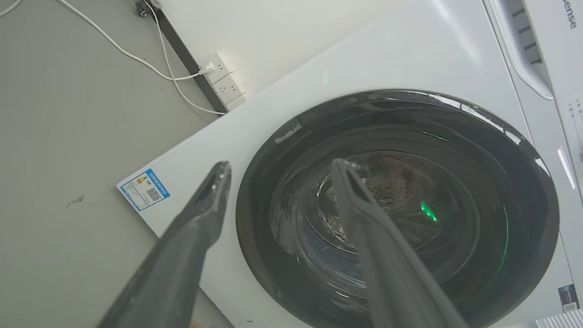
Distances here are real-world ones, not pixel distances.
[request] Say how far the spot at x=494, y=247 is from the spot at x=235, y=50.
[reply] approx. 99.7 centimetres
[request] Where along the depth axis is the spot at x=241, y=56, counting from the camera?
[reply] approx. 100.7 centimetres
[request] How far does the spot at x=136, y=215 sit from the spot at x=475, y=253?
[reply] approx. 70.3 centimetres
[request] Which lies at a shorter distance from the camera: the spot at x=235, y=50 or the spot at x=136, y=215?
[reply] the spot at x=136, y=215
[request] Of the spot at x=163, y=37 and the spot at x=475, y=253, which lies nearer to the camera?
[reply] the spot at x=475, y=253
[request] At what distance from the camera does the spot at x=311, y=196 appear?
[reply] approx. 48.8 centimetres
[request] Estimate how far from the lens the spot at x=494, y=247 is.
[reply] approx. 40.5 centimetres
